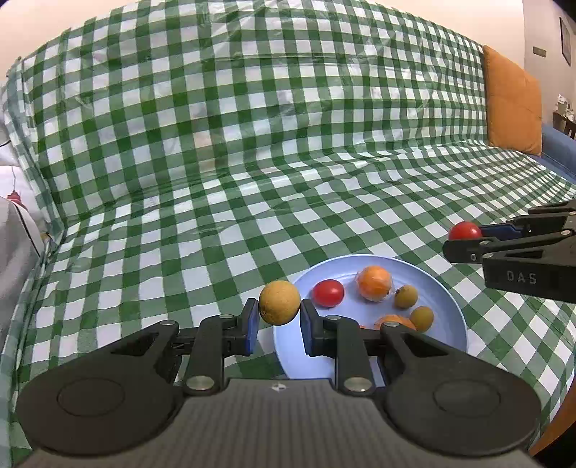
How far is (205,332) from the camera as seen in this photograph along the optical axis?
89 mm

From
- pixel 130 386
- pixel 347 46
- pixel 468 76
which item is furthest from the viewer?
pixel 468 76

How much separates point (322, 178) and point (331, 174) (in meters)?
0.026

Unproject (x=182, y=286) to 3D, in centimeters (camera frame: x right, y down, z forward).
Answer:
(-12.3, 5.8, 31.6)

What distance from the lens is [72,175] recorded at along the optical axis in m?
0.393

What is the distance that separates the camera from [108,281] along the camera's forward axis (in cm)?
31.3

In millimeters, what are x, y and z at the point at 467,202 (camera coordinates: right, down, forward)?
(371, -75, 437)

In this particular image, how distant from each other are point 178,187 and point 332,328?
48.0 centimetres

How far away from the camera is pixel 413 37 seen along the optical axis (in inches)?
21.22

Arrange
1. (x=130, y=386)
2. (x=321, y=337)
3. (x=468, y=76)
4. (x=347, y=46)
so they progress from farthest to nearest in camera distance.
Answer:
(x=468, y=76), (x=347, y=46), (x=321, y=337), (x=130, y=386)

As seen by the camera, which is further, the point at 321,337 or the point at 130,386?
the point at 321,337

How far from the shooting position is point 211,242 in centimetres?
37.8

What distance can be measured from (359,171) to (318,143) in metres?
0.130

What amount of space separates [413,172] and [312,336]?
56.4 centimetres

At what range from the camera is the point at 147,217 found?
43.2 cm

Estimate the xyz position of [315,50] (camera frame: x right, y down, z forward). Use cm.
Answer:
(7.6, -42.3, 48.5)

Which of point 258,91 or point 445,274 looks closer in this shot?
point 445,274

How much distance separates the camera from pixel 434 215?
41.3 centimetres

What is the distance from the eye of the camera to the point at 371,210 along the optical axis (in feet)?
1.396

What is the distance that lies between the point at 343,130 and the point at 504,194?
44.6cm

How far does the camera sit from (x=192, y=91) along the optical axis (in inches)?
16.97

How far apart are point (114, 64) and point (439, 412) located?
1.979ft

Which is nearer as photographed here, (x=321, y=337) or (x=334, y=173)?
(x=321, y=337)
